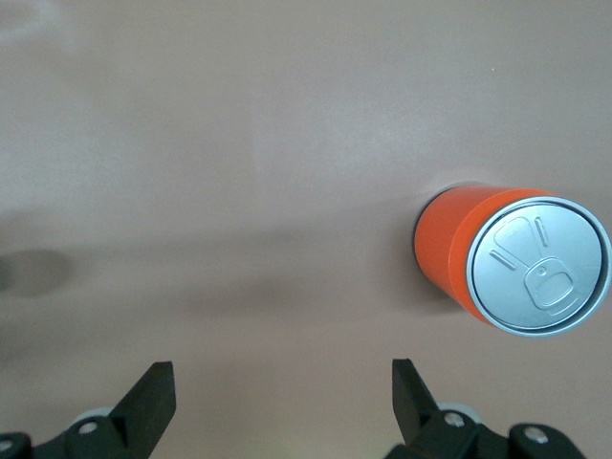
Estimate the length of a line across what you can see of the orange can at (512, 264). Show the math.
True size ≈ 17.0 cm
Endpoints: (508, 330), (517, 188)
Apparent size = √((517 − 508)² + (330 − 188)²) = 142 px
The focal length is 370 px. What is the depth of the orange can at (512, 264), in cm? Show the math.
Distance from the camera = focal length × true size / apparent size = 370 × 17.0 / 142 = 44.3 cm
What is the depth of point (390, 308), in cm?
64.0
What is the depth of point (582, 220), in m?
0.418
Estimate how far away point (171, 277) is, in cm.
64.3
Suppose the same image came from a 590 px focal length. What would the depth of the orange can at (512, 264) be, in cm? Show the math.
Distance from the camera = focal length × true size / apparent size = 590 × 17.0 / 142 = 70.6 cm
